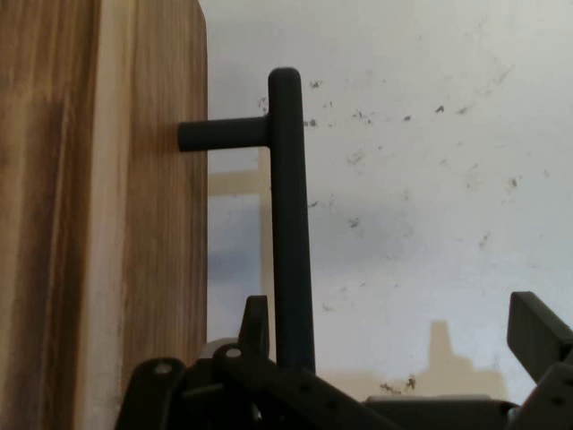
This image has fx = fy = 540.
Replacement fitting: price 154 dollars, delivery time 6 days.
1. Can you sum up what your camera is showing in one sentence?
A black bar handle is fixed to the edge of a piece of wood, above a pale surface scattered with dark specks, with my black gripper at the bottom of the view.
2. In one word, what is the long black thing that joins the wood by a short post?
Handle
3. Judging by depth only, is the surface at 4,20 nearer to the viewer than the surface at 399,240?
Yes.
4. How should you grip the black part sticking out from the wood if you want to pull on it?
Close the fingers firmly around the long bar and pull steadily straight away from the wood, without twisting it.
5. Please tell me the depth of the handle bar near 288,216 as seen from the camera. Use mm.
218 millimeters.
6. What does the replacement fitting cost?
The replacement fitting costs 154 dollars.
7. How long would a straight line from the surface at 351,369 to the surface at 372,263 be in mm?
54 millimeters.
